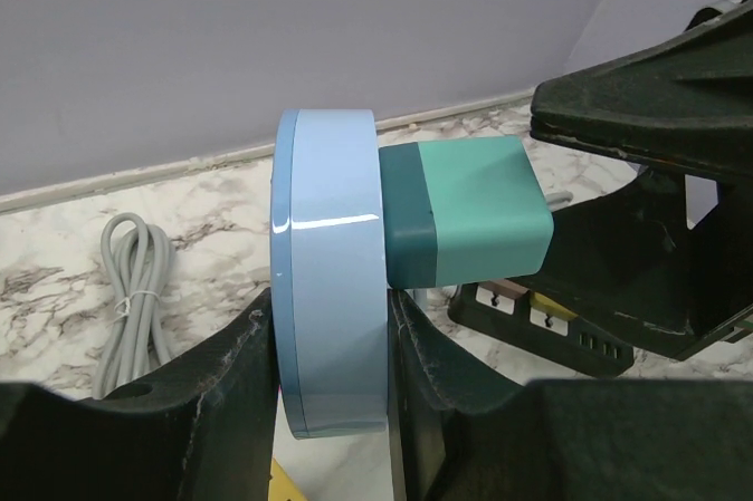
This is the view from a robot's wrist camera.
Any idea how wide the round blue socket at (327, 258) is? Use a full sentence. The span of the round blue socket at (327, 258) from edge to edge is 27 millimeters.
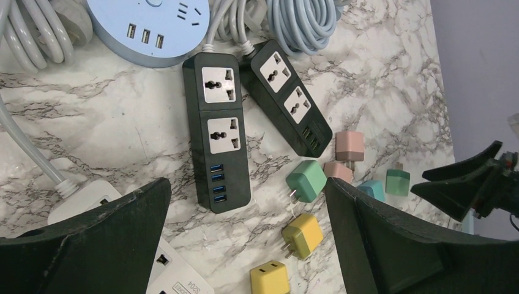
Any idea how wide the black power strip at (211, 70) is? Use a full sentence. The span of the black power strip at (211, 70) from edge to edge is 55 millimeters.
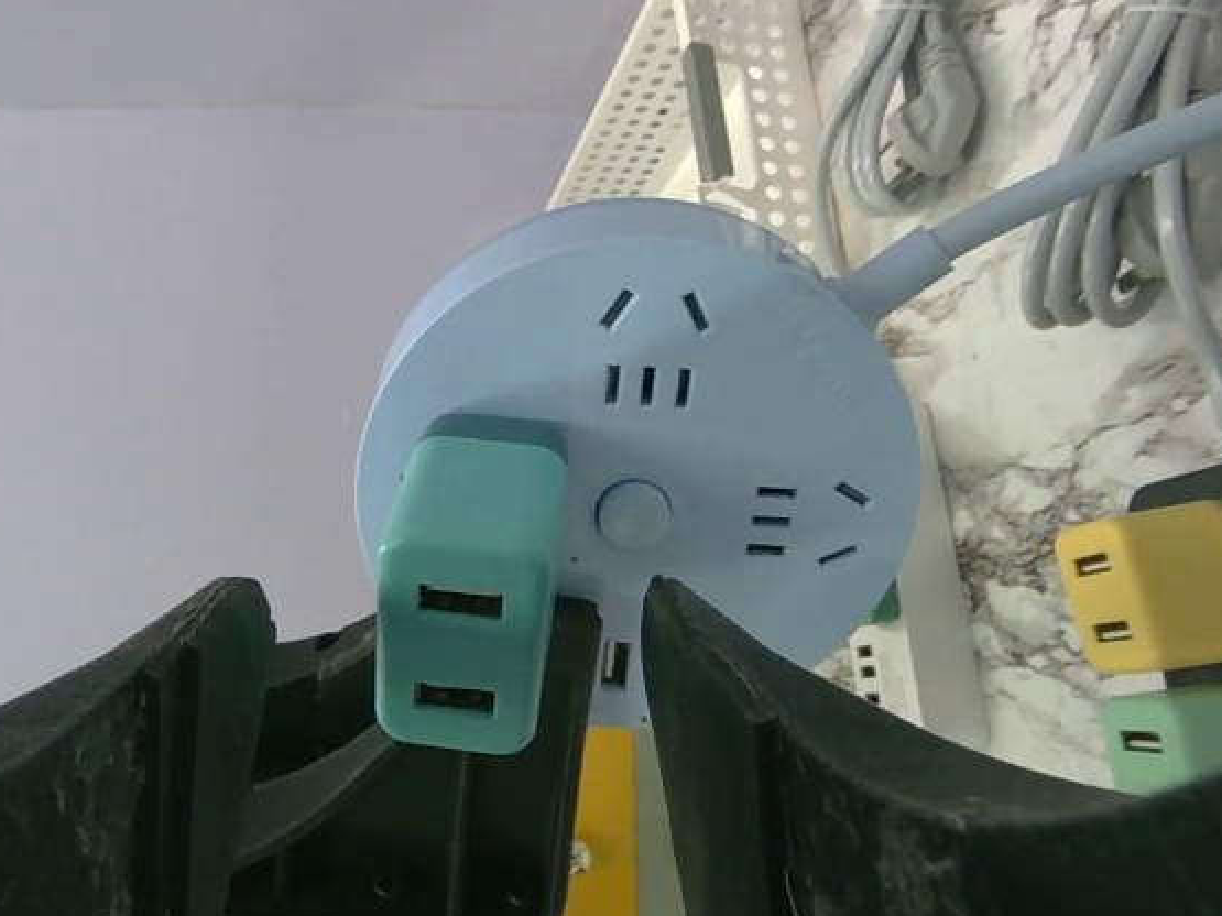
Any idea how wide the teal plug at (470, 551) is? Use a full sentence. The span of the teal plug at (470, 551) from edge to edge is 27 millimeters.
